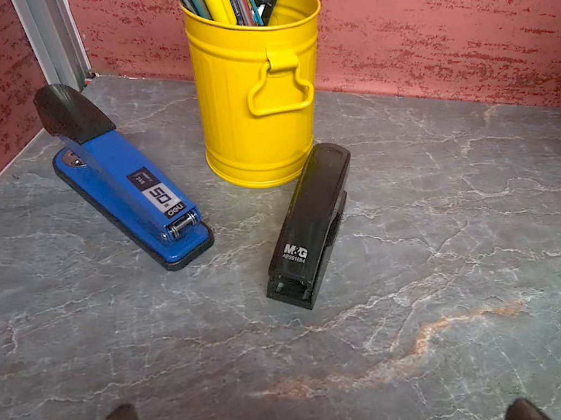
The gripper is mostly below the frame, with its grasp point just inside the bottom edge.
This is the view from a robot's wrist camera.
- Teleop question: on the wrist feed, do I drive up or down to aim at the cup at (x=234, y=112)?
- Up
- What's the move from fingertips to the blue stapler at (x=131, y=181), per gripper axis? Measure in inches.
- 4.6 in to the left, 0.1 in up, 5.8 in forward
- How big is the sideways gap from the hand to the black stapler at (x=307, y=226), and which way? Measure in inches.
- 0.4 in to the left
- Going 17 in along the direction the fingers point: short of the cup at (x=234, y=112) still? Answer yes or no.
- No
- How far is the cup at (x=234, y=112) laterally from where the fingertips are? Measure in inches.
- 2.3 in to the left
